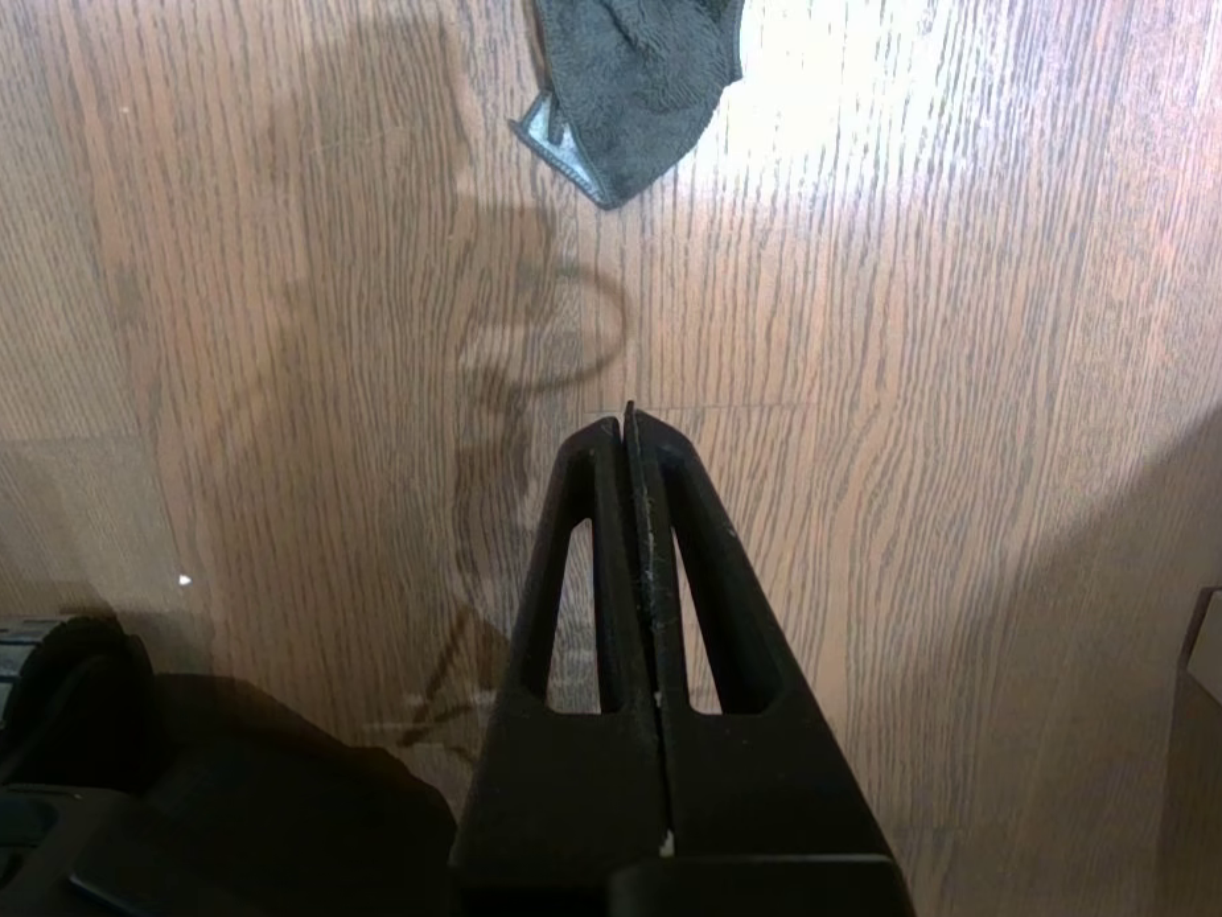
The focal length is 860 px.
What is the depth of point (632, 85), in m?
0.361
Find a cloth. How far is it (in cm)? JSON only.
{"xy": [633, 79], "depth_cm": 35.9}
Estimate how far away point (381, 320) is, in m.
0.452
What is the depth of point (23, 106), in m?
0.417
